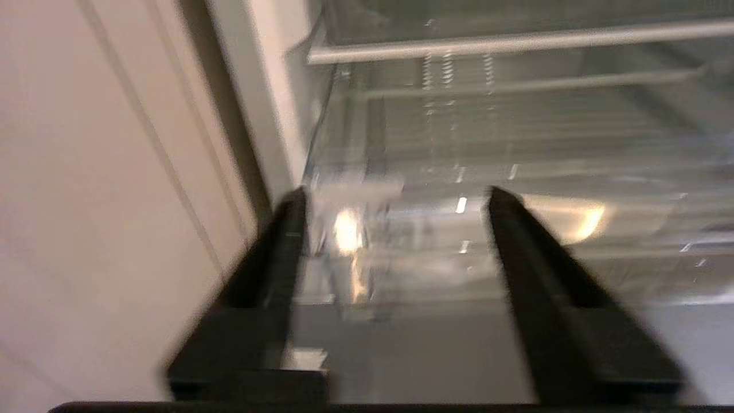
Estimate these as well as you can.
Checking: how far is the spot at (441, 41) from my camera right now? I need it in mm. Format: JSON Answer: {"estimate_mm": 266}
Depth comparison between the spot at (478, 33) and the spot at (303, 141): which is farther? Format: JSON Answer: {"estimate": "spot at (303, 141)"}
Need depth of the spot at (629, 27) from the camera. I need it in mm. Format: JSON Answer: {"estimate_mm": 242}
